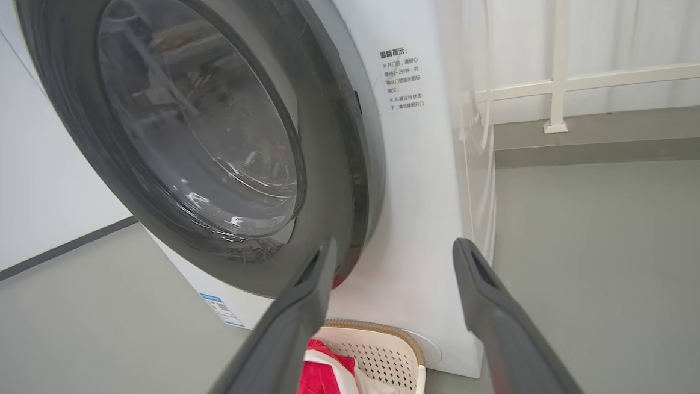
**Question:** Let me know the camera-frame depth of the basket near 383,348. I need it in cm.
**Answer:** 45.9 centimetres

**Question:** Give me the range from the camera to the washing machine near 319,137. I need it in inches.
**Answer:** 9.8 inches

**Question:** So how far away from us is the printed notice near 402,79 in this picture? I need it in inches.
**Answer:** 9.4 inches

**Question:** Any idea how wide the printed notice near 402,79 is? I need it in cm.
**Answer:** 3.1 centimetres

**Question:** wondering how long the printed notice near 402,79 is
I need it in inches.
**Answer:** 1.9 inches

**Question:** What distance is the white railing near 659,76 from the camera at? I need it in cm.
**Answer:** 83.9 centimetres

